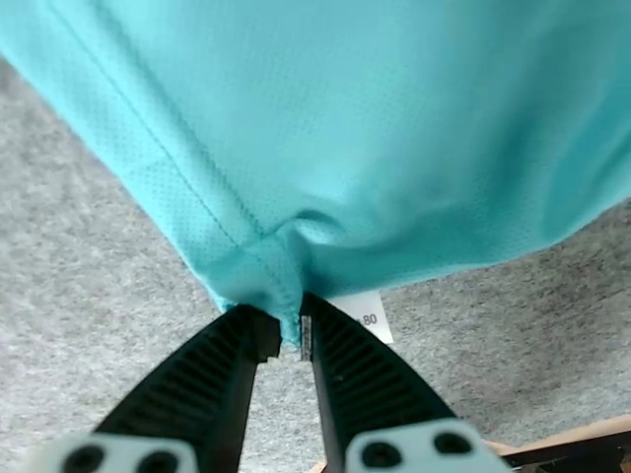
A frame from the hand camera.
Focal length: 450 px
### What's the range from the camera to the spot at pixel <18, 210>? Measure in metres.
0.116 m.

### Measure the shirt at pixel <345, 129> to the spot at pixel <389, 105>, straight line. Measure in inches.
0.4 in.

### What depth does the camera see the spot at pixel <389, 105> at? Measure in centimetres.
10.2 cm.

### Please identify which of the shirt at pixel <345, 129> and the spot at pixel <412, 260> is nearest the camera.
The shirt at pixel <345, 129>.

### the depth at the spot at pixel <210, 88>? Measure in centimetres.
9.7 cm.

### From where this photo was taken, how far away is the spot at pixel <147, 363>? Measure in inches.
6.6 in.

